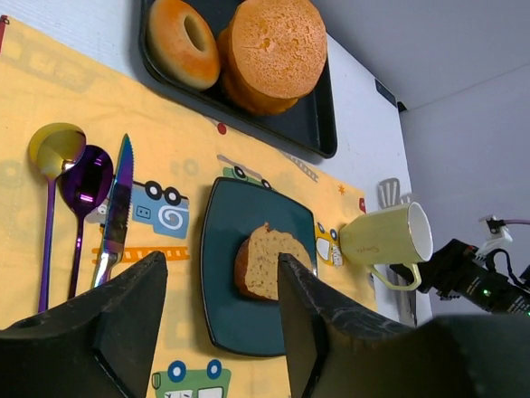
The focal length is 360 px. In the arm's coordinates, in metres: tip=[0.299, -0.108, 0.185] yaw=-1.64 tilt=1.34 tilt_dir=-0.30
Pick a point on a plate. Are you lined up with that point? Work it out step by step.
Plate: at (222, 317)
Spot straight below the gripper: (69, 298)
Gap right in the image: about 0.136 m
Gap up in the image: about -0.005 m
Image right, in the arm's axes = (cos(yaw), sin(yaw)) = (cos(-1.64), sin(-1.64)) = (-0.069, -0.998)
Image up, in the arm's axes = (-sin(yaw), cos(yaw)) = (0.998, -0.069)
Move = gap right * image right + gap up * image up = 0.136 * (-0.069, -0.998) + (-0.005) * (0.998, -0.069) = (-0.014, -0.135) m
Goal = tip + move = (0.299, -0.108) + (-0.014, -0.135) = (0.285, -0.243) m
Distance to move = sqrt((-0.014)^2 + (-0.135)^2) = 0.136 m
Lined up (within 0.02 m)? 0.136 >= 0.02, so no
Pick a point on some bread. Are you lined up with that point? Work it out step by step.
Bread: at (268, 262)
Spot straight below the gripper: (69, 298)
Gap right in the image: about 0.184 m
Gap up in the image: about 0.054 m
Image right, in the arm's axes = (cos(yaw), sin(yaw)) = (cos(-1.64), sin(-1.64)) = (-0.069, -0.998)
Image up, in the arm's axes = (-sin(yaw), cos(yaw)) = (0.998, -0.069)
Move = gap right * image right + gap up * image up = 0.184 * (-0.069, -0.998) + 0.054 * (0.998, -0.069) = (0.041, -0.187) m
Goal = tip + move = (0.299, -0.108) + (0.041, -0.187) = (0.340, -0.295) m
Distance to move = sqrt(0.041^2 + (-0.187)^2) = 0.191 m
Lined up (within 0.02 m)? 0.191 >= 0.02, so no
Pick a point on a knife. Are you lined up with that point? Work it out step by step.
Knife: at (117, 213)
Spot straight below the gripper: (69, 298)
Gap right in the image: about 0.026 m
Gap up in the image: about 0.075 m
Image right, in the arm's axes = (cos(yaw), sin(yaw)) = (cos(-1.64), sin(-1.64)) = (-0.069, -0.998)
Image up, in the arm's axes = (-sin(yaw), cos(yaw)) = (0.998, -0.069)
Move = gap right * image right + gap up * image up = 0.026 * (-0.069, -0.998) + 0.075 * (0.998, -0.069) = (0.073, -0.031) m
Goal = tip + move = (0.299, -0.108) + (0.073, -0.031) = (0.372, -0.139) m
Distance to move = sqrt(0.073^2 + (-0.031)^2) = 0.079 m
Lined up (within 0.02 m)? 0.079 >= 0.02, so no
